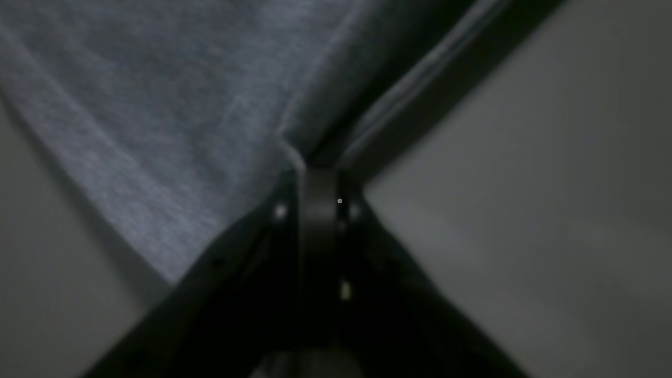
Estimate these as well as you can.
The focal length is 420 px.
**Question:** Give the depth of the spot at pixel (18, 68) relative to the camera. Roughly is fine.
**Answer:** 0.15 meters

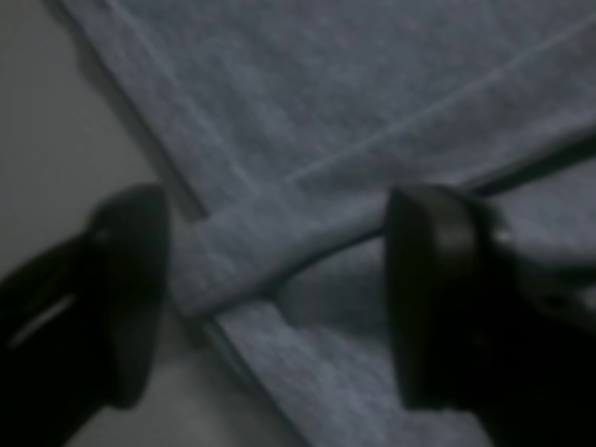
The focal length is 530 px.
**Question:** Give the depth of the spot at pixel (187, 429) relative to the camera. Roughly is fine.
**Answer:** 0.18 meters

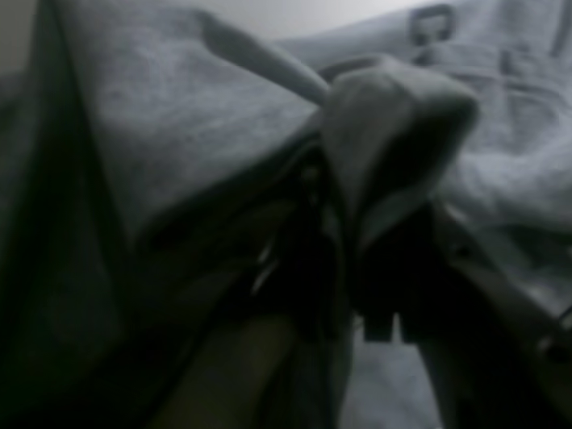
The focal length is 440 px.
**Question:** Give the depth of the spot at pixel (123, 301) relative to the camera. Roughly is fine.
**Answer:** 0.16 meters

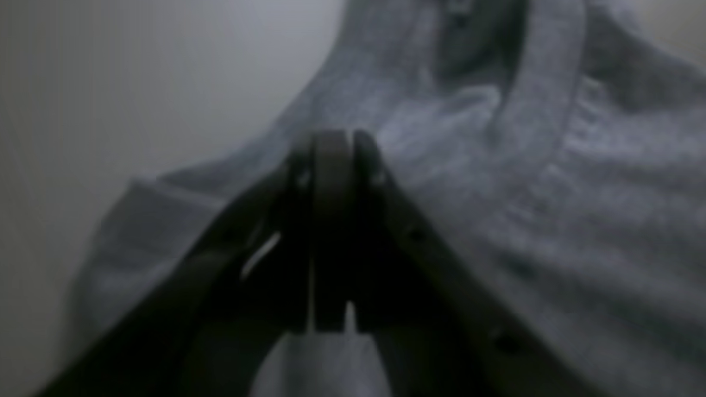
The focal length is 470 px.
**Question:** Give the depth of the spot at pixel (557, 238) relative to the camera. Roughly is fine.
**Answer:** 0.15 meters

